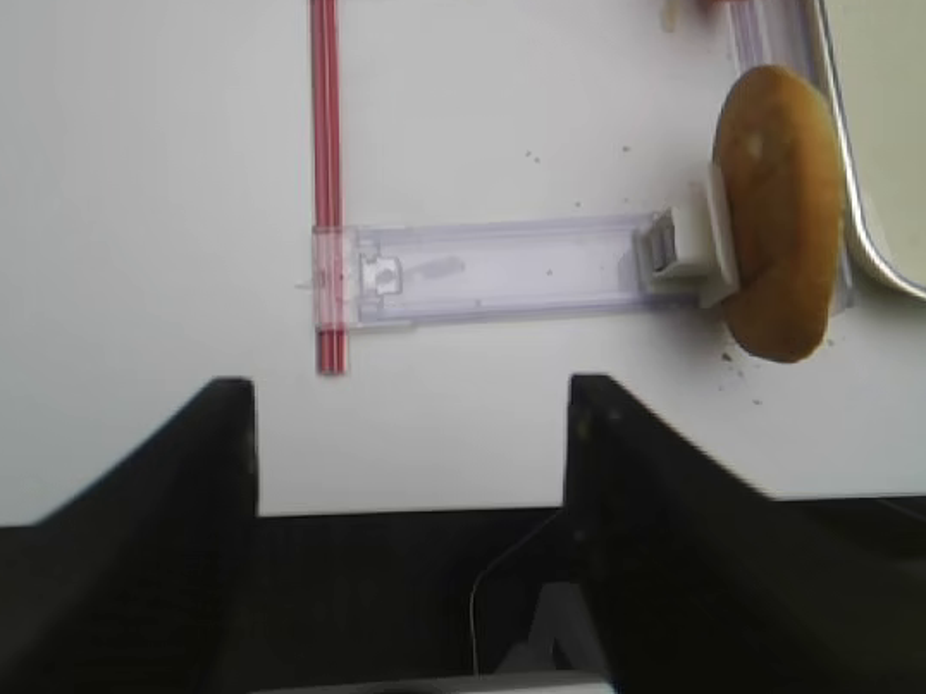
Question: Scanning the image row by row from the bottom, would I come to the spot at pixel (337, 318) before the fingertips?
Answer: No.

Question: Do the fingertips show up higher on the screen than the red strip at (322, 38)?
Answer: No.

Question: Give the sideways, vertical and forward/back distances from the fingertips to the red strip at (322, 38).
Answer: Shift 3.2 centimetres left, 2.2 centimetres up and 24.3 centimetres forward.

